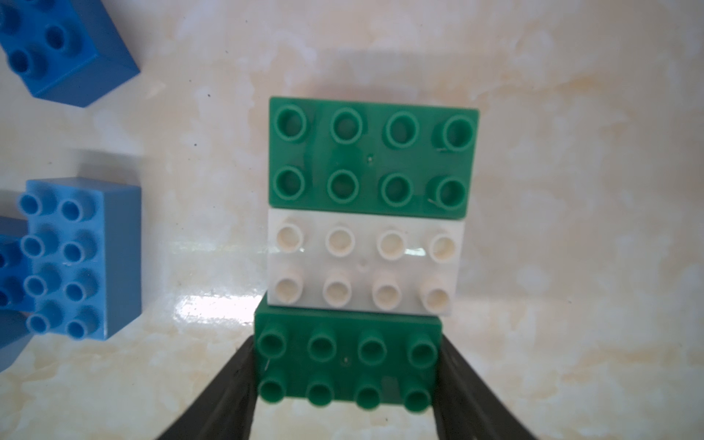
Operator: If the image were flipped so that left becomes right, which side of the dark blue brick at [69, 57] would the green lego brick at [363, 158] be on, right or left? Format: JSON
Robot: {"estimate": "left"}
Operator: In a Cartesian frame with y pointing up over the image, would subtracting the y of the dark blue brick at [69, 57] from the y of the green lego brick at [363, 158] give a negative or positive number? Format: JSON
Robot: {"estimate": "negative"}
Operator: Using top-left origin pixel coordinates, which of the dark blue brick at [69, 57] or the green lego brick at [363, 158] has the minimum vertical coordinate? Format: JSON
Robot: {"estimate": "the dark blue brick"}
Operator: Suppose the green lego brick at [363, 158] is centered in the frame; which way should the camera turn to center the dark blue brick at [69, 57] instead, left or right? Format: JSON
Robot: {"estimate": "left"}
